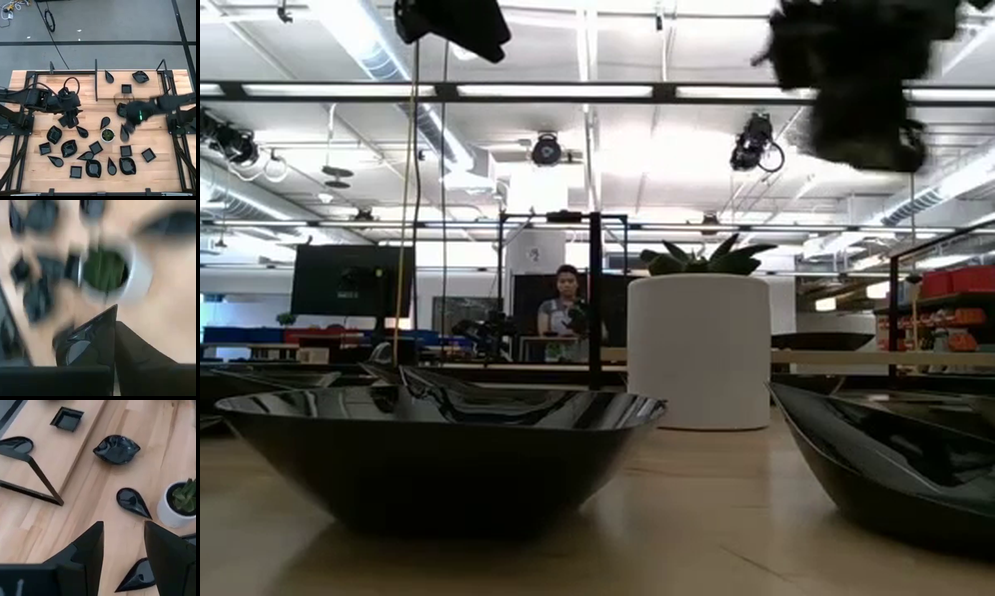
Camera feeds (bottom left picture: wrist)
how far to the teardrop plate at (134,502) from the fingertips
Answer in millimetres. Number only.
271

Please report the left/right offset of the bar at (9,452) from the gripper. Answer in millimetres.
left 143

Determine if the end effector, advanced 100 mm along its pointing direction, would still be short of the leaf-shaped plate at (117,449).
Yes

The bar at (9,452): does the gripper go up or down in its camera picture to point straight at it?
up

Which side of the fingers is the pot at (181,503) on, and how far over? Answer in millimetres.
right 115

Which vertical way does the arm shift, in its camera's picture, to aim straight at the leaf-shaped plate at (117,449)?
up

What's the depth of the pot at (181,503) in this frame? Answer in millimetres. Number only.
305

